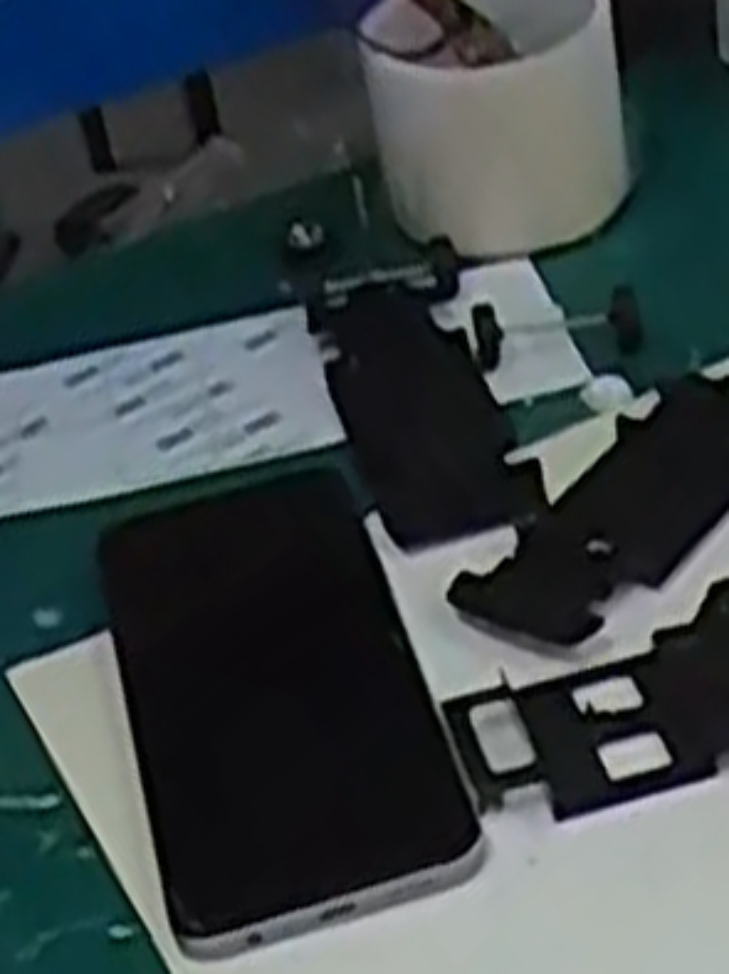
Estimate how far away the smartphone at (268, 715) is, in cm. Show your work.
Edge pixels: (208, 495), (337, 919)
Actual span parallel to the image plane ~ 11.6 cm
Span in pixels = sqrt((337 - 208)**2 + (919 - 495)**2) = 443 px
Focal length ~ 1970 px
Depth = focal length * actual span / span in pixels = 1970 * 11.6 / 443 = 51.6 cm
